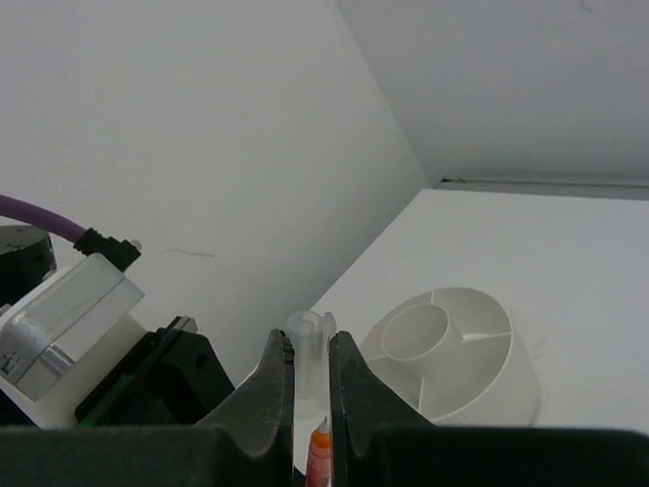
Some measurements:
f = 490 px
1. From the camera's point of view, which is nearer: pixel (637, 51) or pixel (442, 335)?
pixel (442, 335)
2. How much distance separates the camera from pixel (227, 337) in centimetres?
76.2
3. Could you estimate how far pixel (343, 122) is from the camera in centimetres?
82.0
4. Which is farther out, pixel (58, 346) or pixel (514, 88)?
pixel (514, 88)
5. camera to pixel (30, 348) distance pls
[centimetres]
14.8
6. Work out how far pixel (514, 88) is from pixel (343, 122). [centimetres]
27.4
